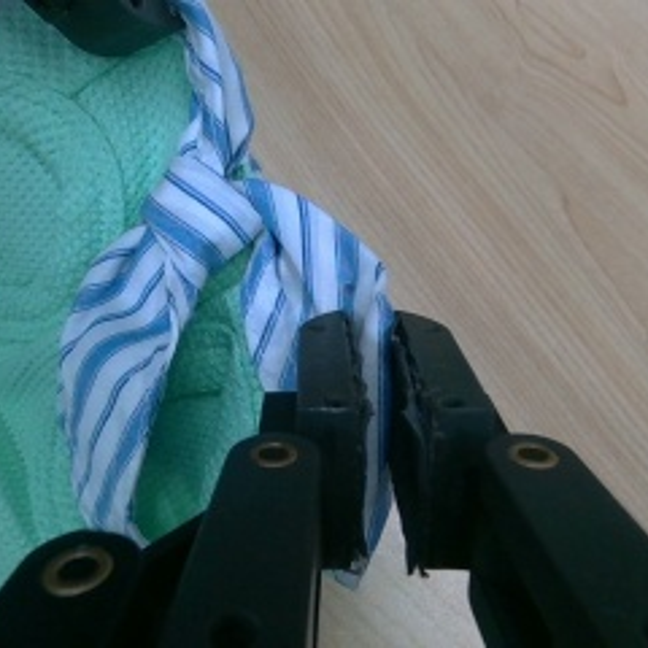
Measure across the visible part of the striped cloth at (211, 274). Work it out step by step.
Actual span ≈ 4.7 cm
Edge pixels: (87, 274), (384, 274)
Span in the image = 384 - 87 = 297 px
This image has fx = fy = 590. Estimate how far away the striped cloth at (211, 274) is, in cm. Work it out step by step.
Distance = focal length · actual span / span in the image = 590 · 4.7 / 297 = 9.3 cm
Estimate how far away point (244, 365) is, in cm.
9.9
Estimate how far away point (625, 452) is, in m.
0.179
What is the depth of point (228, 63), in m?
0.100
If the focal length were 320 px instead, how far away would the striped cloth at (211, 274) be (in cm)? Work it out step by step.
Distance = focal length · actual span / span in the image = 320 · 4.7 / 297 = 5.1 cm
